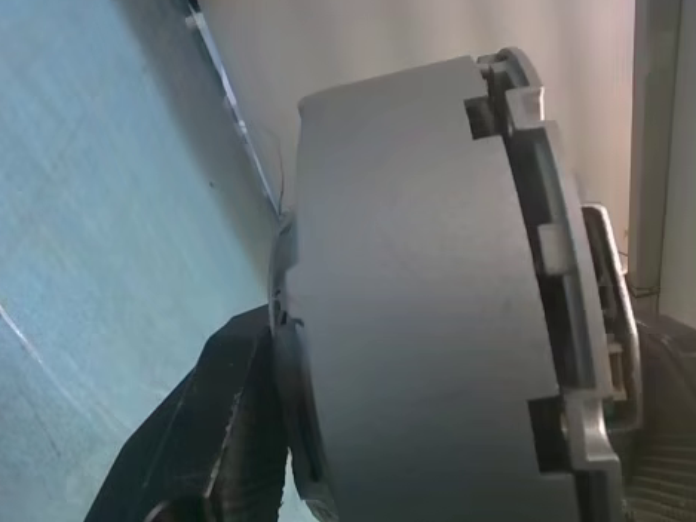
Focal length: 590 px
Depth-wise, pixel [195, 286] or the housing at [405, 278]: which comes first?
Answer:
The housing at [405, 278].
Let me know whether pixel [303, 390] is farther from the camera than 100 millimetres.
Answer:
No.
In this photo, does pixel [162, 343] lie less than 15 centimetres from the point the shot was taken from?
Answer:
No.
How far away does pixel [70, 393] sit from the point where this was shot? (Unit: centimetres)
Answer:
About 19.6 centimetres.
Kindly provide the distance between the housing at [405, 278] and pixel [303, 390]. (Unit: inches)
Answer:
About 0.8 inches.
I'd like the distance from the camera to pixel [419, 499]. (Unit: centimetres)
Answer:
About 6.7 centimetres.
